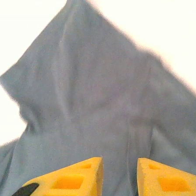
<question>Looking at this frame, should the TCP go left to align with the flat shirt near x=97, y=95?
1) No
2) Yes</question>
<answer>2)</answer>
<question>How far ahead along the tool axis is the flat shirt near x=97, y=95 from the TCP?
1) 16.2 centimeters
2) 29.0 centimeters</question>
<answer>1)</answer>
